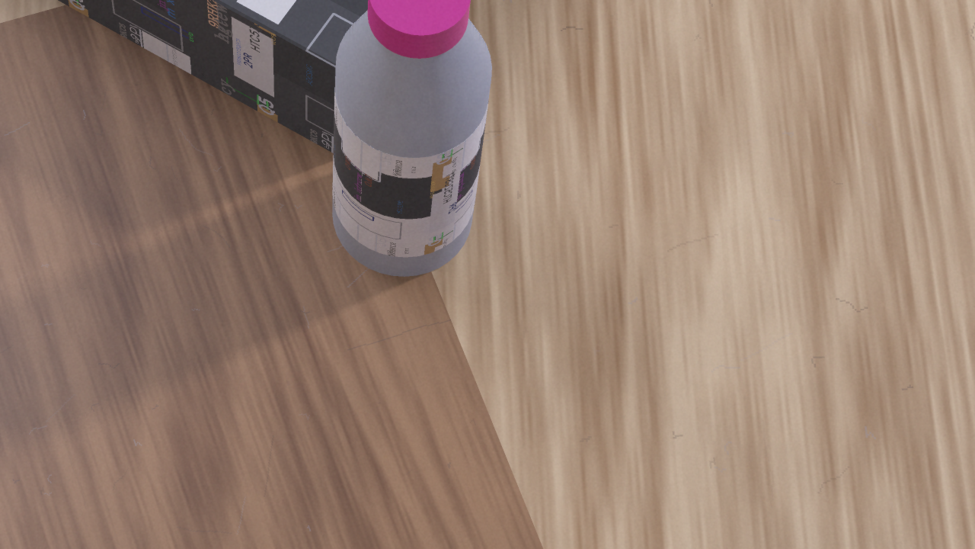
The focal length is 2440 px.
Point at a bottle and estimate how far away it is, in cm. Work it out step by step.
Position in the image: (408, 133)
Edges: (333, 136), (482, 139)
Span in pixels = √((482 - 333)² + (139 - 136)²) = 149 px
True span ≈ 4.7 cm
Depth = focal length × true span / span in pixels = 2440 × 4.7 / 149 = 77.0 cm
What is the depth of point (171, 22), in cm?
83.3
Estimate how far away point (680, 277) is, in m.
0.84
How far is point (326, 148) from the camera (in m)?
0.85
